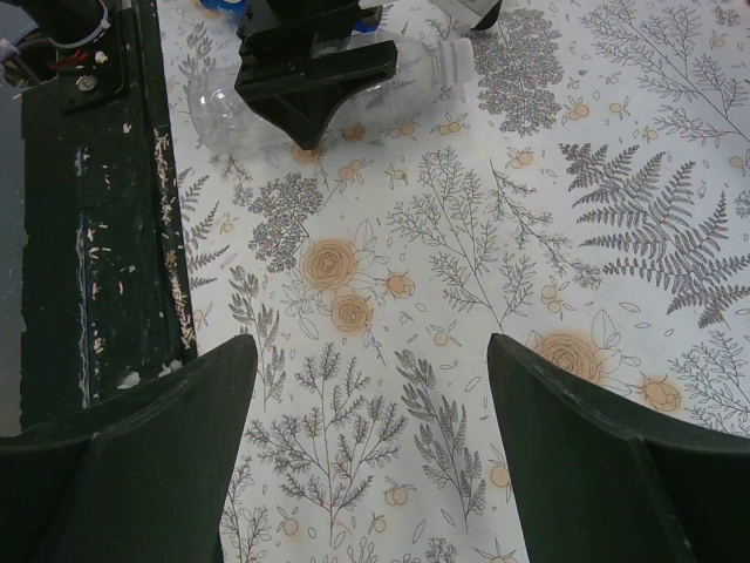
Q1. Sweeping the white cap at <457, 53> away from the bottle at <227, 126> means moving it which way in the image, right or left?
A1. Right.

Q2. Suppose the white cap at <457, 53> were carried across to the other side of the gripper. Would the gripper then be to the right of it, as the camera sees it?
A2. Yes.

